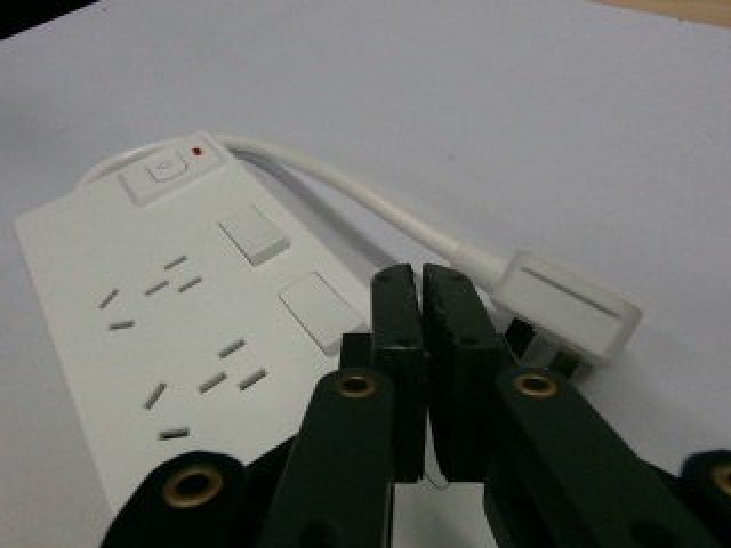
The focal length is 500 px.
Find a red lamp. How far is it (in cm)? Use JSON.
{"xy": [197, 151], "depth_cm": 20.0}
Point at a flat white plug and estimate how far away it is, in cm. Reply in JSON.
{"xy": [569, 309], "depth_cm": 12.4}
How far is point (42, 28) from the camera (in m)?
0.387
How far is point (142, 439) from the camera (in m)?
0.122
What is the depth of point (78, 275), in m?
0.165
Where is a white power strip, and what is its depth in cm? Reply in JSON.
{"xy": [174, 332], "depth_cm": 14.3}
